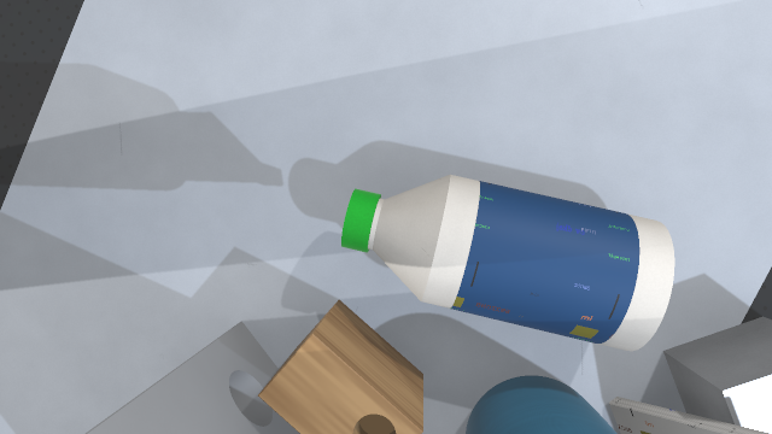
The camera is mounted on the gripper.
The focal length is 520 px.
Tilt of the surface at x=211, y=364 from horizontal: 90°
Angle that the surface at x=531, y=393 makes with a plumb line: 3°
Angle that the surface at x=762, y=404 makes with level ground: 0°
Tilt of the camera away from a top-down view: 5°
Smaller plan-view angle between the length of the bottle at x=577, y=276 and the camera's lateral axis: 13°
